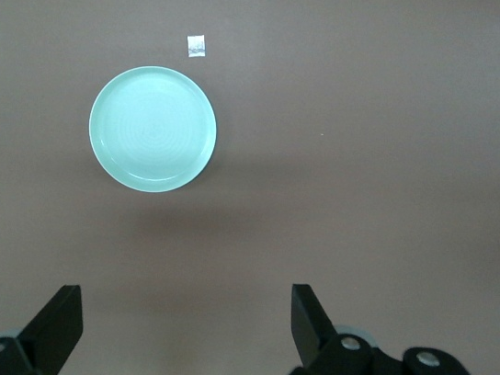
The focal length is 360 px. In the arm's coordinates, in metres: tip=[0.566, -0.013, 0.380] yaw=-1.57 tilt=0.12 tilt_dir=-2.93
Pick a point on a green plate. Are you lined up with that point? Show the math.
Green plate: pixel (153, 127)
Spot straight below the gripper: (196, 147)
Error right in the image ~ -0.063 m
Error up in the image ~ 0.031 m
Image right, in the arm's axes = (cos(yaw), sin(yaw)) = (cos(-1.57), sin(-1.57)) = (0.001, -1.000)
Image up, in the arm's axes = (-sin(yaw), cos(yaw)) = (1.000, 0.001)
Move = error right * image right + error up * image up = -0.063 * (0.001, -1.000) + 0.031 * (1.000, 0.001) = (0.031, 0.063) m
New position = tip + move = (0.566, -0.013) + (0.031, 0.063) = (0.597, 0.050) m
Length of the move = sqrt(0.031**2 + 0.063**2) = 0.070 m
Lined up (within 0.02 m)? 0.070 >= 0.02, so no
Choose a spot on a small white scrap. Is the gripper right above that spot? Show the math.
Small white scrap: pixel (195, 41)
Spot straight below the gripper: (196, 147)
Error right in the image ~ 0.003 m
Error up in the image ~ 0.153 m
Image right, in the arm's axes = (cos(yaw), sin(yaw)) = (cos(-1.57), sin(-1.57)) = (0.001, -1.000)
Image up, in the arm's axes = (-sin(yaw), cos(yaw)) = (1.000, 0.001)
Move = error right * image right + error up * image up = 0.003 * (0.001, -1.000) + 0.153 * (1.000, 0.001) = (0.153, -0.003) m
New position = tip + move = (0.566, -0.013) + (0.153, -0.003) = (0.719, -0.016) m
Length of the move = sqrt(0.153**2 + (-0.003)**2) = 0.153 m
Lined up (within 0.02 m)? 0.153 >= 0.02, so no
